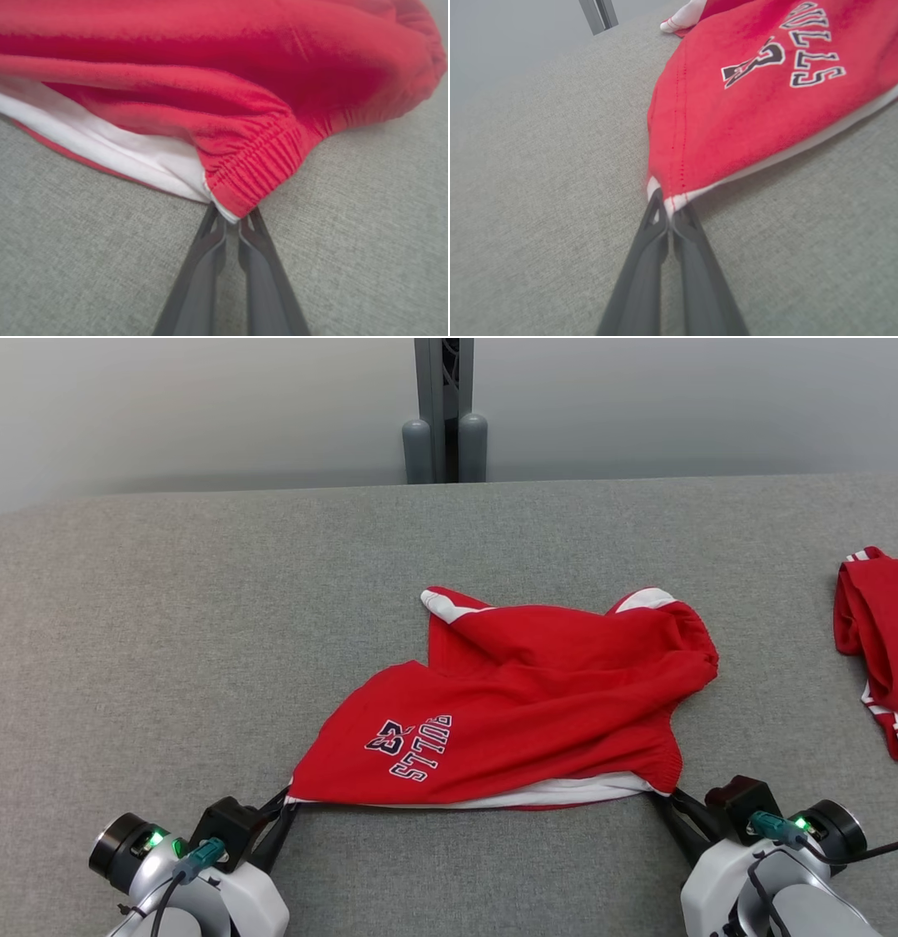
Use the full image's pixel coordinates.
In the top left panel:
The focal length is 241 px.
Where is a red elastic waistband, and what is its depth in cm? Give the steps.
Position in the image: (254, 170)
Endpoints: (218, 200), (303, 127)
Size in pixels = sqrt((303 - 218)^2 + (200 - 127)^2) = 112 px
Real size ≈ 4.4 cm
Distance = focal length * real size / size in pixels = 241 * 4.4 / 112 = 9.5 cm
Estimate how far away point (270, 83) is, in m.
0.105
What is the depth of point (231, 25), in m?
0.092
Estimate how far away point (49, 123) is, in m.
0.113
